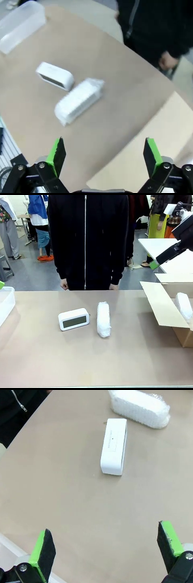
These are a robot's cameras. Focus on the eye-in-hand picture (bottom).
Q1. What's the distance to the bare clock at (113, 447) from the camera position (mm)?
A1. 437 millimetres.

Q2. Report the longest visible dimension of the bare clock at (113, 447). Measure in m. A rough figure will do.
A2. 0.14 metres.

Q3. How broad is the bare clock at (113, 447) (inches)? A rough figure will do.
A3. 2 inches.

